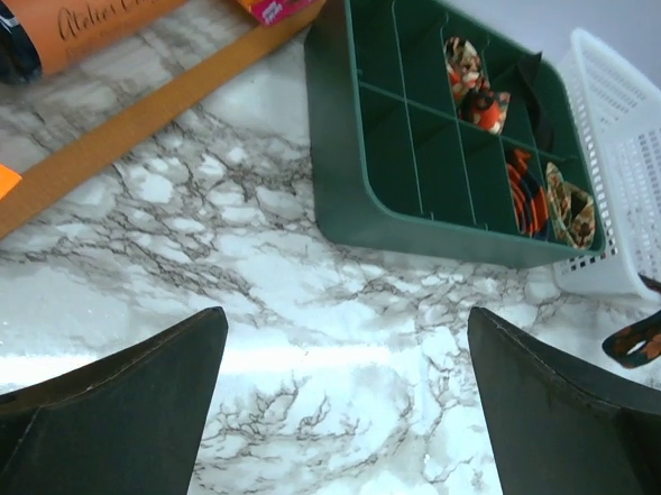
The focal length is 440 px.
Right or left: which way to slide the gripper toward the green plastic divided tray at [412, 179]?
Right.
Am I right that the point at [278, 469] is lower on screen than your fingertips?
Yes.
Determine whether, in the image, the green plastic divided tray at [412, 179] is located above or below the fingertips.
Above.
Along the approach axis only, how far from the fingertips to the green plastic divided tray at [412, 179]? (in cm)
19.1 centimetres.
